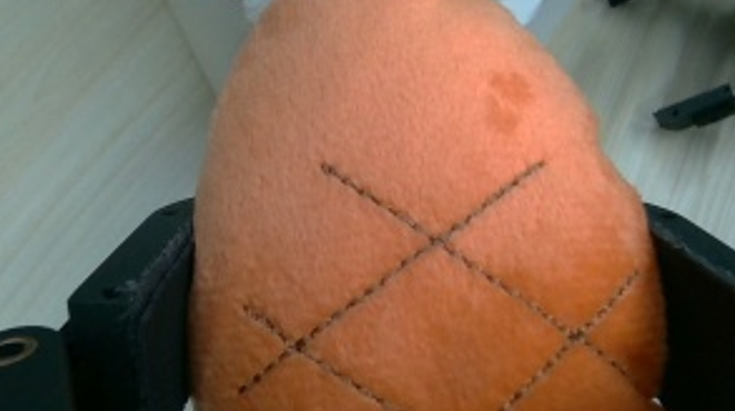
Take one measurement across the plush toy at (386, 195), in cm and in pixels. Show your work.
Real size ~ 6.2 cm
Edge pixels: (196, 195), (635, 195)
Size in the image = 635 - 196 = 439 px
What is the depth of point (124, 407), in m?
0.067
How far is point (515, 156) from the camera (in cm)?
7.0
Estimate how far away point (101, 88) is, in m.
0.303
